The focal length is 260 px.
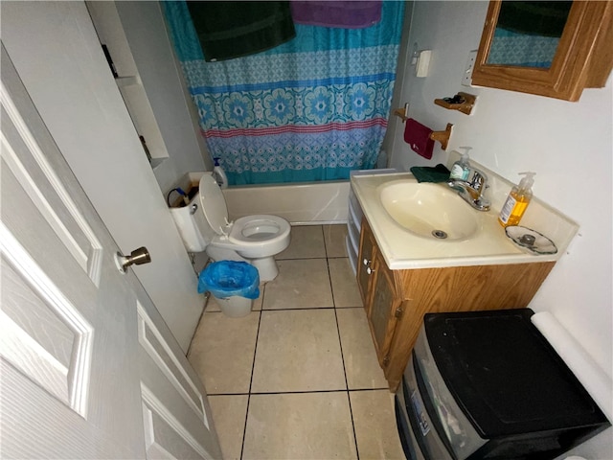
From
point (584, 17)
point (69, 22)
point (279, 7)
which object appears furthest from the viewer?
point (279, 7)

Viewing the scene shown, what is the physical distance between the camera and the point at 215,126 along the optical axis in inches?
82.8

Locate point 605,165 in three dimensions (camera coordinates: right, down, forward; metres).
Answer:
(0.80, -0.17, 0.69)

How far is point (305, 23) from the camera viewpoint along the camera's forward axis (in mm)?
1726

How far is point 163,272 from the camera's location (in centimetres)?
131

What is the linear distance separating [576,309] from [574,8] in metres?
0.82

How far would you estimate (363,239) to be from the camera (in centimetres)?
138

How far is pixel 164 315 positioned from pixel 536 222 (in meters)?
1.64

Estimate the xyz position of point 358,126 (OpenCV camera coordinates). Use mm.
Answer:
(426, -848, 2111)

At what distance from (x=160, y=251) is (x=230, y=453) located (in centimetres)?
98

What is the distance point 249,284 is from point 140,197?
2.49 feet

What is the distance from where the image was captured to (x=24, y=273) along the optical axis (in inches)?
14.1

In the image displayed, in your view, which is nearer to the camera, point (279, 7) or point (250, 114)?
point (279, 7)

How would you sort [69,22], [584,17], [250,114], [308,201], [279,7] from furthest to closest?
[308,201] → [250,114] → [279,7] → [69,22] → [584,17]

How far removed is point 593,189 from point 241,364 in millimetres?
1633

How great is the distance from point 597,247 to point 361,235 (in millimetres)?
850

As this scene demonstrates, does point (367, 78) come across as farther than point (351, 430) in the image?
Yes

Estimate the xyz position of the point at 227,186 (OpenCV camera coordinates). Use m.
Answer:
(-0.72, -0.40, 2.36)

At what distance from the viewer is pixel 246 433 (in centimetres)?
120

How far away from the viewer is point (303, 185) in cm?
237

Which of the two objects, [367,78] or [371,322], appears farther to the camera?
[367,78]

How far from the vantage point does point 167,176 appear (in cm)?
157

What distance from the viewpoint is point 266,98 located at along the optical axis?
200cm
